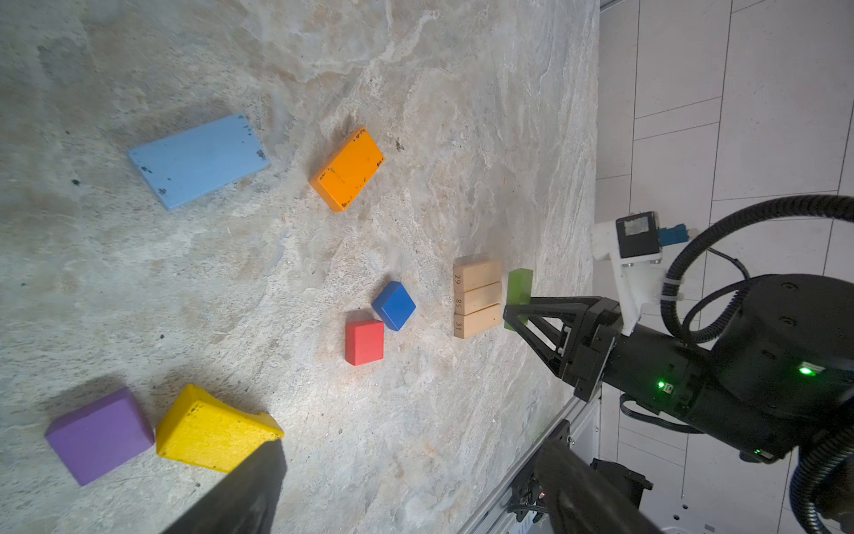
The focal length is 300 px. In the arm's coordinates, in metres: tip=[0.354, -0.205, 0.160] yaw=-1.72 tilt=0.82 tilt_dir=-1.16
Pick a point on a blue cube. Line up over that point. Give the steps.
Blue cube: at (392, 305)
Spot straight below the gripper: (259, 353)
Offset right in the picture ≈ 0.104 m
Offset up in the picture ≈ 0.023 m
Picture right, in the arm's axes = (cos(yaw), sin(yaw)) = (cos(-1.72), sin(-1.72)) = (-0.149, -0.989)
Picture up, in the arm's axes = (-sin(yaw), cos(yaw)) = (0.989, -0.149)
Move = offset right × picture right + offset up × picture up = 0.104 × (-0.149, -0.989) + 0.023 × (0.989, -0.149) = (0.007, -0.106) m
New position = tip + move = (0.354, -0.205) + (0.007, -0.106) = (0.361, -0.311) m
Length of the move = √(0.007² + (-0.106)²) = 0.106 m
Lined up to begin with (within 0.02 m)? 0.106 ≥ 0.02, so no
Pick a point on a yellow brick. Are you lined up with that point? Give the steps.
Yellow brick: at (209, 436)
Spot straight below the gripper: (259, 353)
Offset right in the picture ≈ -0.035 m
Offset up in the picture ≈ -0.032 m
Picture right, in the arm's axes = (cos(yaw), sin(yaw)) = (cos(-1.72), sin(-1.72)) = (-0.149, -0.989)
Picture up, in the arm's axes = (-sin(yaw), cos(yaw)) = (0.989, -0.149)
Move = offset right × picture right + offset up × picture up = -0.035 × (-0.149, -0.989) + (-0.032) × (0.989, -0.149) = (-0.026, 0.039) m
New position = tip + move = (0.354, -0.205) + (-0.026, 0.039) = (0.328, -0.166) m
Length of the move = √((-0.026)² + 0.039²) = 0.047 m
Lined up (within 0.02 m)? 0.047 ≥ 0.02, so no
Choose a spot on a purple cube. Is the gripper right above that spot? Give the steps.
Purple cube: at (102, 434)
Spot straight below the gripper: (259, 353)
Offset right in the picture ≈ -0.076 m
Offset up in the picture ≈ -0.020 m
Picture right, in the arm's axes = (cos(yaw), sin(yaw)) = (cos(-1.72), sin(-1.72)) = (-0.149, -0.989)
Picture up, in the arm's axes = (-sin(yaw), cos(yaw)) = (0.989, -0.149)
Move = offset right × picture right + offset up × picture up = -0.076 × (-0.149, -0.989) + (-0.020) × (0.989, -0.149) = (-0.008, 0.078) m
New position = tip + move = (0.354, -0.205) + (-0.008, 0.078) = (0.346, -0.127) m
Length of the move = √((-0.008)² + 0.078²) = 0.078 m
Lined up (within 0.02 m)? 0.078 ≥ 0.02, so no
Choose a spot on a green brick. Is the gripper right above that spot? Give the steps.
Green brick: at (520, 279)
Spot straight below the gripper: (259, 353)
Offset right in the picture ≈ 0.249 m
Offset up in the picture ≈ 0.039 m
Picture right, in the arm's axes = (cos(yaw), sin(yaw)) = (cos(-1.72), sin(-1.72)) = (-0.149, -0.989)
Picture up, in the arm's axes = (-sin(yaw), cos(yaw)) = (0.989, -0.149)
Move = offset right × picture right + offset up × picture up = 0.249 × (-0.149, -0.989) + 0.039 × (0.989, -0.149) = (0.001, -0.252) m
New position = tip + move = (0.354, -0.205) + (0.001, -0.252) = (0.355, -0.457) m
Length of the move = √(0.001² + (-0.252)²) = 0.252 m
Lined up (within 0.02 m)? 0.252 ≥ 0.02, so no
